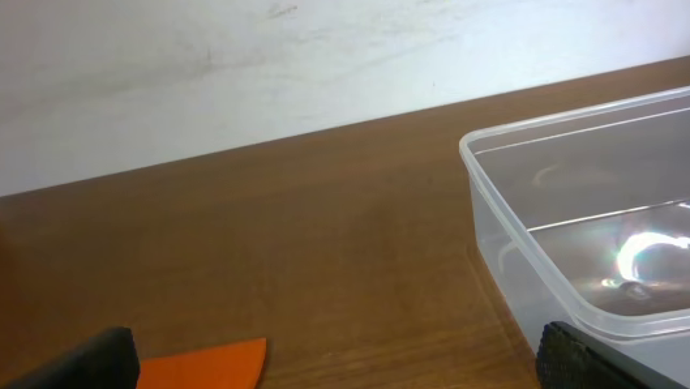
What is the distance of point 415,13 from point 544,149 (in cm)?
31.1

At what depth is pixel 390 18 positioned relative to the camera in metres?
0.548

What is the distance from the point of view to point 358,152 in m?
0.537

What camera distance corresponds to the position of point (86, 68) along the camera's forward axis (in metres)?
0.551

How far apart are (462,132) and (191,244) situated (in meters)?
0.344

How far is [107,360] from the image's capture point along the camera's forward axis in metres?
0.083

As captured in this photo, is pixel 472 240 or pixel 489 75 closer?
pixel 472 240

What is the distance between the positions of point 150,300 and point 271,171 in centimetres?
22.0

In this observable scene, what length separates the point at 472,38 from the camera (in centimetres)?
56.8

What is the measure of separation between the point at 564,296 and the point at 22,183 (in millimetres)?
726

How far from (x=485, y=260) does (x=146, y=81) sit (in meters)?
0.486

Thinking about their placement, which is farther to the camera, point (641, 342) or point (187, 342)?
point (187, 342)

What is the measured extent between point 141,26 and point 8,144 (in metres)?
0.269

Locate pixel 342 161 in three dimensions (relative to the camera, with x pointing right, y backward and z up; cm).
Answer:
(-0.3, -52.5, 4.1)

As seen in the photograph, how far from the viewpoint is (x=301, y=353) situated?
29.7 centimetres

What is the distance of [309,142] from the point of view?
0.587 m

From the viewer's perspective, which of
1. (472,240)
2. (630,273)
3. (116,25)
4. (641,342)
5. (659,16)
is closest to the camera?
(641,342)

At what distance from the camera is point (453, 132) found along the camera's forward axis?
533 mm

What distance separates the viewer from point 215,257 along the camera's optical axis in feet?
1.337

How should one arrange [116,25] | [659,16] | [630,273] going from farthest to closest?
1. [659,16]
2. [116,25]
3. [630,273]

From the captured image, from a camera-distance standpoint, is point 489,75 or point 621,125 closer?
point 621,125

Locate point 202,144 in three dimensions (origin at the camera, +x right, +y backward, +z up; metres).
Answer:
(-0.206, -0.613, 0.073)

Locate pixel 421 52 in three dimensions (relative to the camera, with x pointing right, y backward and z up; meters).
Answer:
(0.104, -0.573, 0.191)
